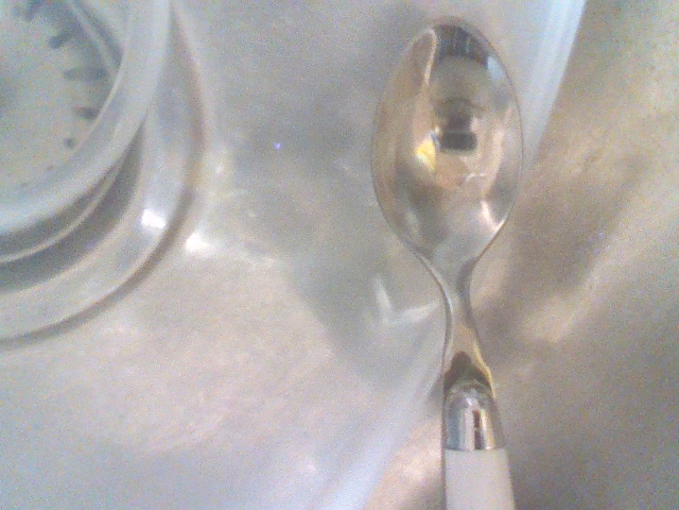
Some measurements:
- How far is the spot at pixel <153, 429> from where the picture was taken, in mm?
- 206 millimetres
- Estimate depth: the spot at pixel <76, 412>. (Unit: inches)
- 7.9 inches
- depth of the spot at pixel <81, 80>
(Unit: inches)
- 7.4 inches
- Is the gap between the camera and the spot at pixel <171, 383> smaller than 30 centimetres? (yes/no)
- yes
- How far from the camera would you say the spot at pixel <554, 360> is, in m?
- 0.215 metres
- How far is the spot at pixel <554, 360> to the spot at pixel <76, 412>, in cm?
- 15.3 centimetres
